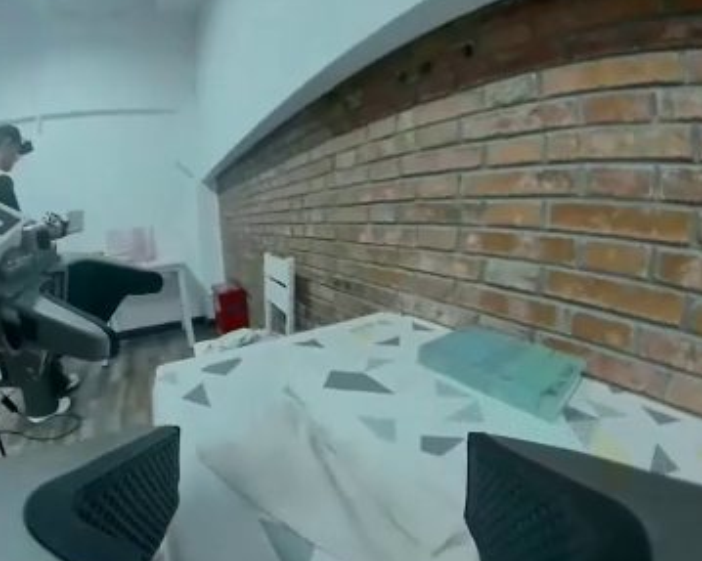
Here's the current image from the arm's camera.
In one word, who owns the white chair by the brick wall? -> I can't tell who owns it from a photo.
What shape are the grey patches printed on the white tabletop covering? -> Mostly triangles and other angular shapes
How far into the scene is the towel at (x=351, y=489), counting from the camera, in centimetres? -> 25.9cm.
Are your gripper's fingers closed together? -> No, there is a wide gap between them.
